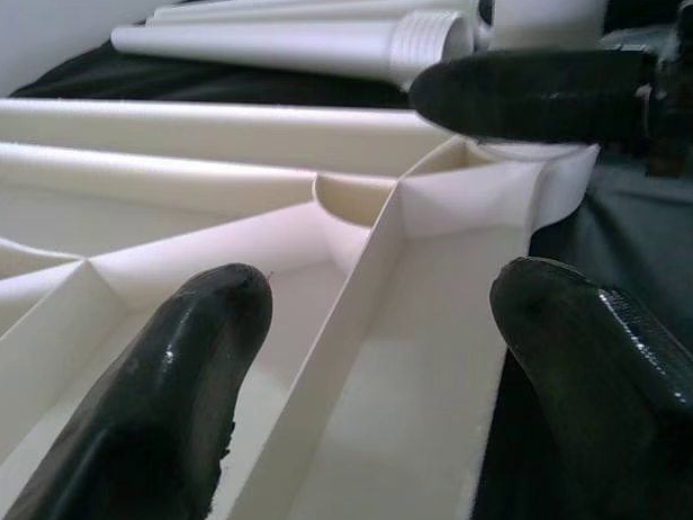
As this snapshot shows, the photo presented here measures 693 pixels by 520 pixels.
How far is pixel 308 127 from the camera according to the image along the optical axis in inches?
8.98

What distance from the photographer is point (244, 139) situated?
0.244 m

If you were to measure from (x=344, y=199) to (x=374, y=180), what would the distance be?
0.050ft

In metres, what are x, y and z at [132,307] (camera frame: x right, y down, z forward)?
(-0.097, 0.022, 0.210)

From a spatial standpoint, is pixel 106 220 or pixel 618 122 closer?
pixel 618 122

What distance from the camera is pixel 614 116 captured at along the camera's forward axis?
5.01 inches

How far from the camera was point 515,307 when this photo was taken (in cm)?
9.1

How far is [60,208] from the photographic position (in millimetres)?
268

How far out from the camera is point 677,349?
6.2 cm

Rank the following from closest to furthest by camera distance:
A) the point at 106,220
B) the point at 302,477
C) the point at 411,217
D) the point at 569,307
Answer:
the point at 569,307, the point at 302,477, the point at 411,217, the point at 106,220

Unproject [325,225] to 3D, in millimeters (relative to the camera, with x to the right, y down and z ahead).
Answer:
(-8, -14, 182)

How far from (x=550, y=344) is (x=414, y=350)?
0.248ft

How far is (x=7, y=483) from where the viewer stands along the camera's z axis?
15.4 cm

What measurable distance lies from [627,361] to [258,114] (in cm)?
21.4

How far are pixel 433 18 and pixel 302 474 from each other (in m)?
0.246

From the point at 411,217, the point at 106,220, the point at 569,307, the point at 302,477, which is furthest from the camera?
the point at 106,220

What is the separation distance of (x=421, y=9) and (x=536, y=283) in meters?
0.280

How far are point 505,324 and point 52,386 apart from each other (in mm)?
173

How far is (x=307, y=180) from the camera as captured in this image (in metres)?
0.201

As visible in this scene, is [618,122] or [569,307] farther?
[618,122]

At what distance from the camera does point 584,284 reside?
75 millimetres

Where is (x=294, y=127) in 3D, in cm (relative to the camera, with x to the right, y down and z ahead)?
(-2.6, -6.6, 23.1)

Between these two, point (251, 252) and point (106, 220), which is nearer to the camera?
point (251, 252)
